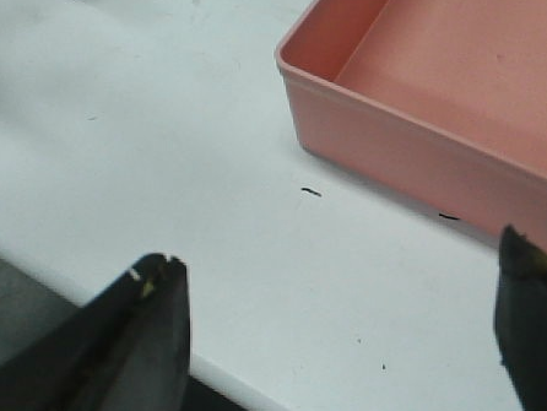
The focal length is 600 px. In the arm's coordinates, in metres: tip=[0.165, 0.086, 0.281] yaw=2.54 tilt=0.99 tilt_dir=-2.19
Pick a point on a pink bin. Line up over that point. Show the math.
Pink bin: at (499, 55)
Spot straight below the gripper: below the image
Gap right in the image ≈ 0.140 m
Gap up in the image ≈ 0.299 m
Image right, in the arm's axes = (cos(yaw), sin(yaw)) = (cos(2.54), sin(2.54)) = (-0.824, 0.566)
Image up, in the arm's axes = (-sin(yaw), cos(yaw)) = (-0.566, -0.824)
Move = gap right · image right + gap up · image up = 0.140 · (-0.824, 0.566) + 0.299 · (-0.566, -0.824) = (-0.285, -0.167) m
New position = tip + move = (0.165, 0.086) + (-0.285, -0.167) = (-0.120, -0.081) m
Length of the move = √((-0.285)² + (-0.167)²) = 0.330 m
Already lined up (within 0.02 m)? 0.330 ≥ 0.02, so no
